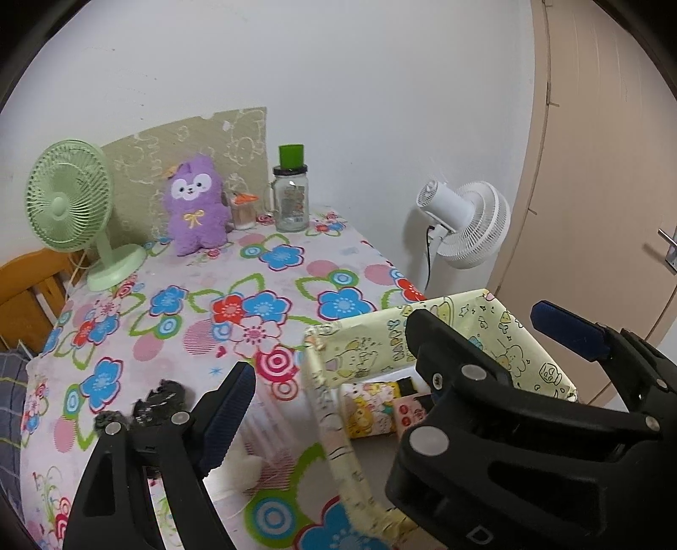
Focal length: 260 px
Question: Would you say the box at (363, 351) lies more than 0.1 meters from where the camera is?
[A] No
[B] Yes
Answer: [B]

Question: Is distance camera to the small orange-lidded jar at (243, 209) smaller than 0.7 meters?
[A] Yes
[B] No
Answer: [A]

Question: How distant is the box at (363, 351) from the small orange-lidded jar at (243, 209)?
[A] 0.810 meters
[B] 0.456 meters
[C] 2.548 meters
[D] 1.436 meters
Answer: [B]

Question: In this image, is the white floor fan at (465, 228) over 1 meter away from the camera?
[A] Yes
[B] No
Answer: [B]

